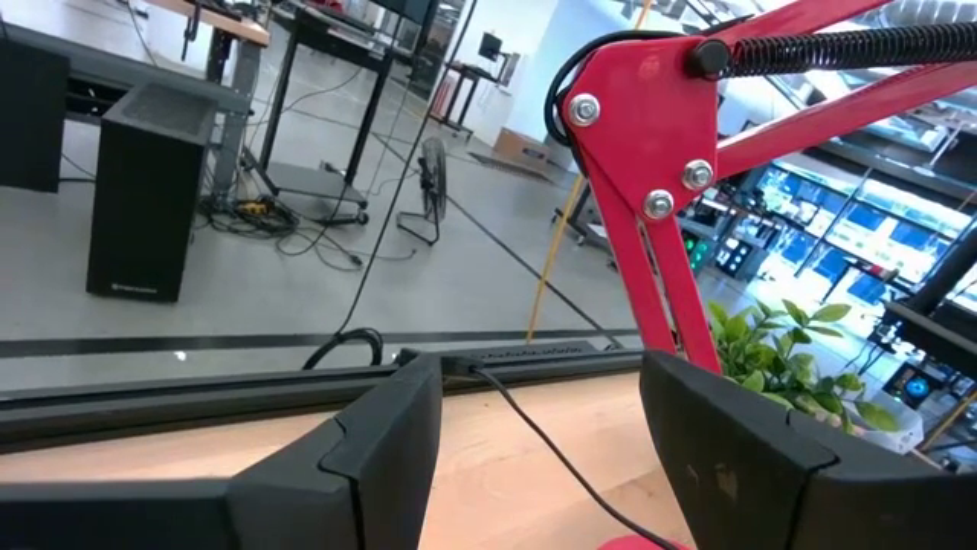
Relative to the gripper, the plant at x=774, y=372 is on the right.
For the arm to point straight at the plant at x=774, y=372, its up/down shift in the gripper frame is 5.6 inches down.
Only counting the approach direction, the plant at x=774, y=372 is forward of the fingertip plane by 9.5 inches.
